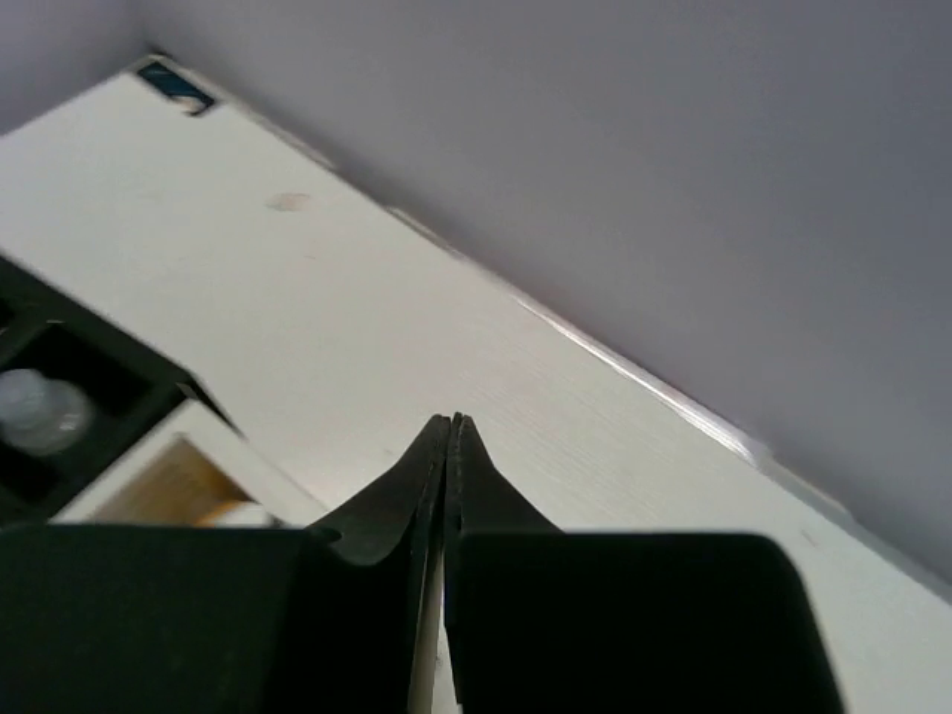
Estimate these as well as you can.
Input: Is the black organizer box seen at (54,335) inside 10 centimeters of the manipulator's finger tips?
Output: nope
